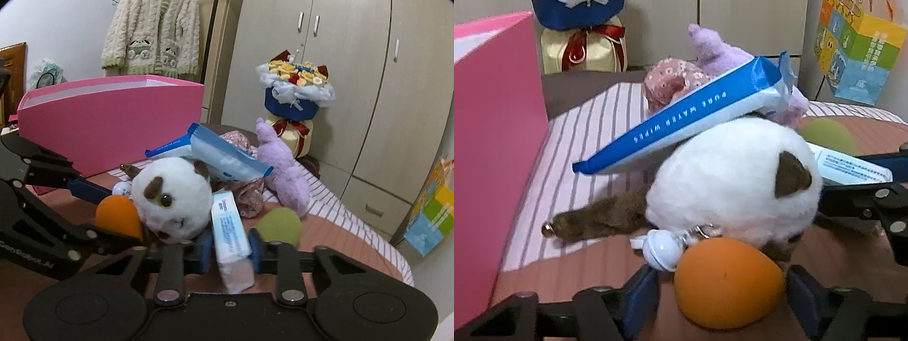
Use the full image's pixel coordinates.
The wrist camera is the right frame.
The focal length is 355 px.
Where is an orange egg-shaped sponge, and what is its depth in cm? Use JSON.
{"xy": [728, 283], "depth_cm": 13.5}
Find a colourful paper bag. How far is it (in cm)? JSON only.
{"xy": [860, 57], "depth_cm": 63.5}
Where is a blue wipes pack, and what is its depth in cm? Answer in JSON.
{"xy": [687, 117], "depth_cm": 16.7}
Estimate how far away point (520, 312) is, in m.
0.08
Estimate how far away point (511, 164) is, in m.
0.20
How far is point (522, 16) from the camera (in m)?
0.23
